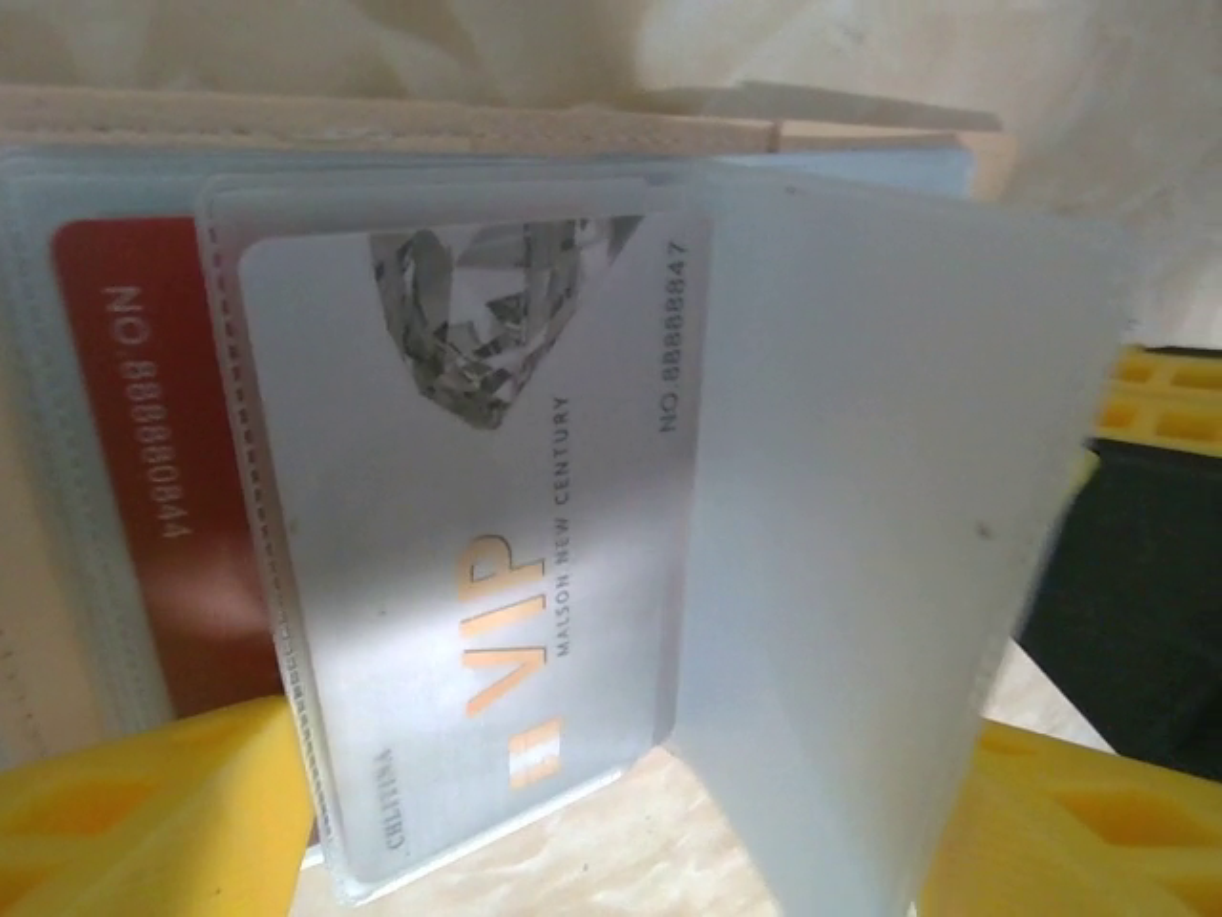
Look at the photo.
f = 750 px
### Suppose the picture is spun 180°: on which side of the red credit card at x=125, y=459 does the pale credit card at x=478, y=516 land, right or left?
Left.

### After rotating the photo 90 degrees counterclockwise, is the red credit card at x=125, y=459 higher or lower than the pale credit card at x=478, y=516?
Lower.

